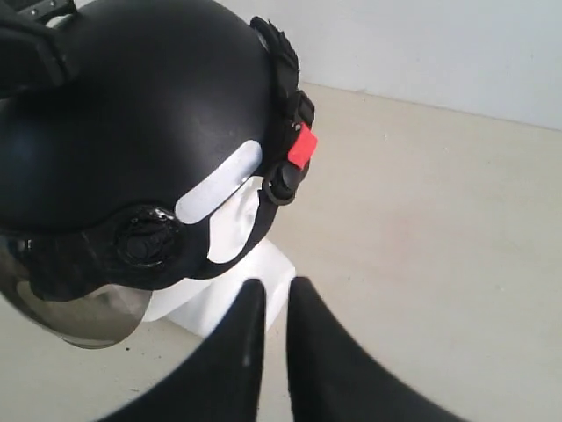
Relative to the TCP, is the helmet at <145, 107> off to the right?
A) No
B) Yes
A
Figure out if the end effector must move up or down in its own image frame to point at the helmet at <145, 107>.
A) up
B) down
A
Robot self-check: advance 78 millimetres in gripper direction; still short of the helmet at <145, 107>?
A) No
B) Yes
B
